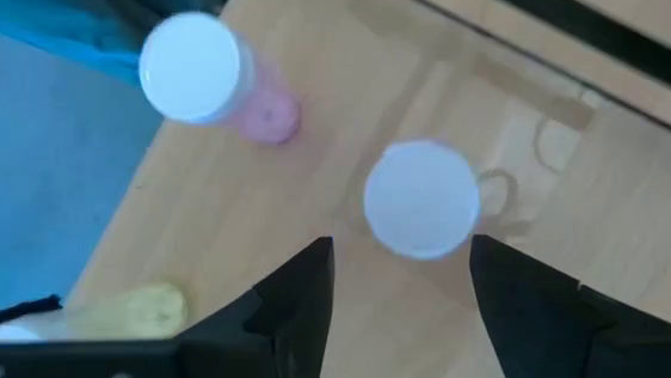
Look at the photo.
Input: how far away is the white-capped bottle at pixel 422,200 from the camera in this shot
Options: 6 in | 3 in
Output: 3 in
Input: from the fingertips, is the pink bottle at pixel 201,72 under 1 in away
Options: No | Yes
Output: No
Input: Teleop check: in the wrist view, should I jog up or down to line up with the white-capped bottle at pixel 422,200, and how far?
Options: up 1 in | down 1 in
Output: up 1 in
